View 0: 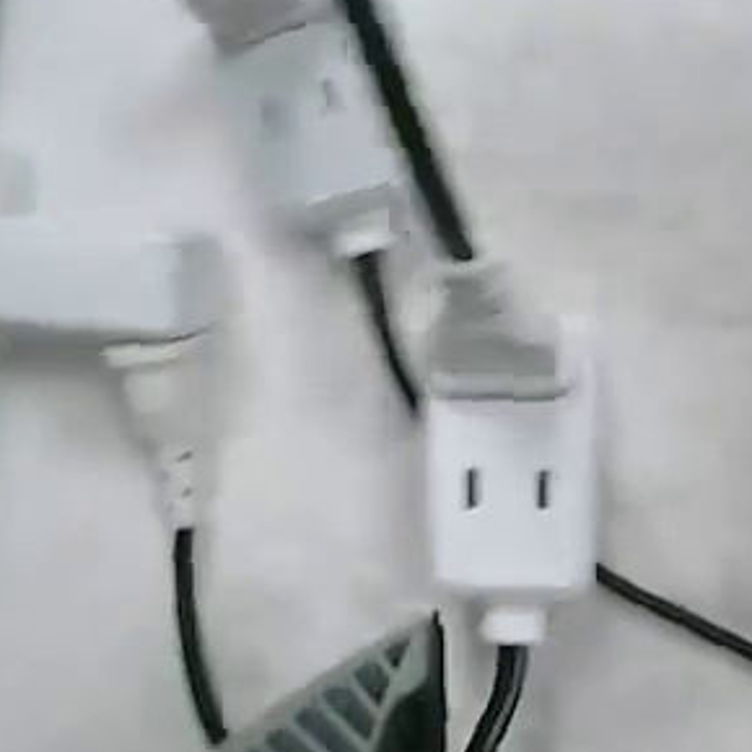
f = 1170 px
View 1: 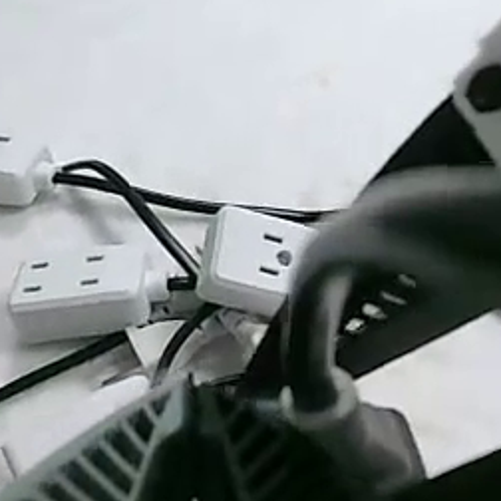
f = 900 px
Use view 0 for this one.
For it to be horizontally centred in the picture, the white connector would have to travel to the left.
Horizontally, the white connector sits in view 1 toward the left.
